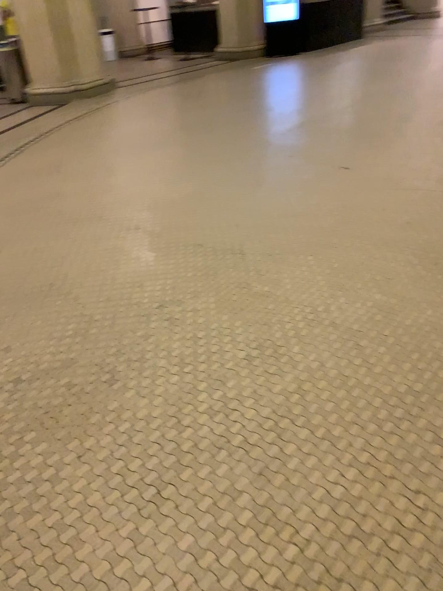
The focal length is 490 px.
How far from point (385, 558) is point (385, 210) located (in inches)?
91.1

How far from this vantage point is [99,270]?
2.75 meters

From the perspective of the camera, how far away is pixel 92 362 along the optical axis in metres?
2.04

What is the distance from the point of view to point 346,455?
1.53m

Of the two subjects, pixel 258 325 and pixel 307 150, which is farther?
pixel 307 150

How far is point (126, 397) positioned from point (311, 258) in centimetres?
131

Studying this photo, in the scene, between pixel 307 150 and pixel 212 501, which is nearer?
pixel 212 501

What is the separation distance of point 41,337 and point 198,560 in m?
1.31

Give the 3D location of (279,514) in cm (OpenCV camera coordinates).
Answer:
(16, 63, 137)

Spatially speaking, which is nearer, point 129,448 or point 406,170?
point 129,448

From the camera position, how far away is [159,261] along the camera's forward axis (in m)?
2.79

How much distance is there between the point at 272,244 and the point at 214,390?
1.24 metres

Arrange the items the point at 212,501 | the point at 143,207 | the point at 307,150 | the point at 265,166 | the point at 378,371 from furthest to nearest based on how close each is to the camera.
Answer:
the point at 307,150 → the point at 265,166 → the point at 143,207 → the point at 378,371 → the point at 212,501

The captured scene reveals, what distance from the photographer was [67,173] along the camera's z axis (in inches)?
174

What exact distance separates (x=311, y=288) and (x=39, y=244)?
180 cm

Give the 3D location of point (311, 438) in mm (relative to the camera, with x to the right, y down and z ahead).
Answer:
(297, 488, 1596)

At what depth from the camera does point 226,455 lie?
157cm

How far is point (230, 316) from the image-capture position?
2242 millimetres

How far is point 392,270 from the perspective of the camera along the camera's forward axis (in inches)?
97.1

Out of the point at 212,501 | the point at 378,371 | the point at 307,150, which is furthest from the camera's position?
the point at 307,150

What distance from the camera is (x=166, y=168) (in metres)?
4.25

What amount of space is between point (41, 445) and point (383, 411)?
1175mm

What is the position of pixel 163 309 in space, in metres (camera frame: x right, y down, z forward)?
(-0.27, 0.10, 2.34)
